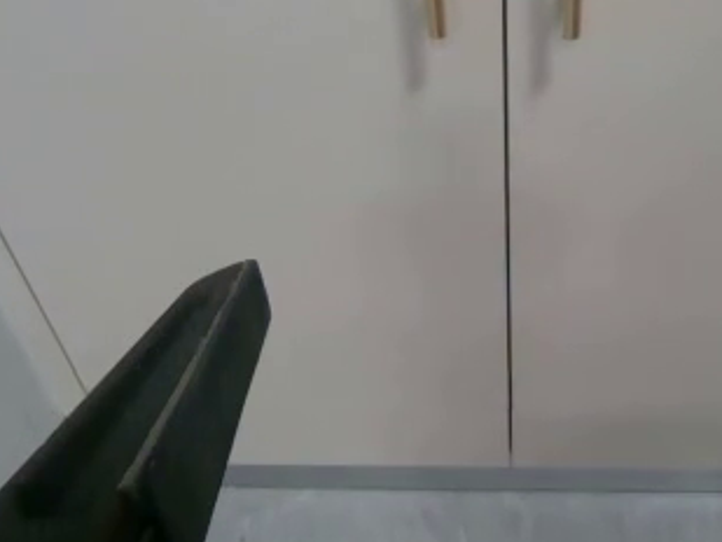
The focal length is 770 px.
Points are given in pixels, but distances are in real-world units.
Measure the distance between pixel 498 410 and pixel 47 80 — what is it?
0.445 meters

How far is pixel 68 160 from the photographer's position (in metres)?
0.593

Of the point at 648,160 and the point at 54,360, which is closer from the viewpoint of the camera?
the point at 648,160

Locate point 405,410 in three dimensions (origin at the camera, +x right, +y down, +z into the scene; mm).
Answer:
(43, 133, 708)

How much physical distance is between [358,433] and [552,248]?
0.921 feet

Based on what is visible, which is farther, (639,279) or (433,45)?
(639,279)

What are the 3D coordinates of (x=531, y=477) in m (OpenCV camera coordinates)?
(0.191, 0.235, 0.820)

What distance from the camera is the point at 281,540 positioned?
83.6 cm

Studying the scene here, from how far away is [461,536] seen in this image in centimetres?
80.3

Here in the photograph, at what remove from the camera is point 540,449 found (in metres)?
0.720

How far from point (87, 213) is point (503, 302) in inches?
12.96

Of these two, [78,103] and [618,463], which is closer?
[78,103]

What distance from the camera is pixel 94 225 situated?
2.051ft

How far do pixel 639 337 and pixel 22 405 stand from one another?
0.545 m

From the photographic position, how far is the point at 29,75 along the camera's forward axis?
55.9 centimetres

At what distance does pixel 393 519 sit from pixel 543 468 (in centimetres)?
17.8

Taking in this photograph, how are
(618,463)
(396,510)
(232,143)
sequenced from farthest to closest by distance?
(396,510) > (618,463) > (232,143)

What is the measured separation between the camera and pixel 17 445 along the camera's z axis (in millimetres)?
716

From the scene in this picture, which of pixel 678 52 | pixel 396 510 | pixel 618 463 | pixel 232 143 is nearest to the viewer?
pixel 678 52

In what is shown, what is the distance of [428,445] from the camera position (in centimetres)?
73.4

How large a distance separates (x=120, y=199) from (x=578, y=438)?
1.479 ft

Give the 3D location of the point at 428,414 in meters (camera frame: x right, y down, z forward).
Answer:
(0.065, 0.138, 0.709)

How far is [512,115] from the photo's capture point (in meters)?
0.515
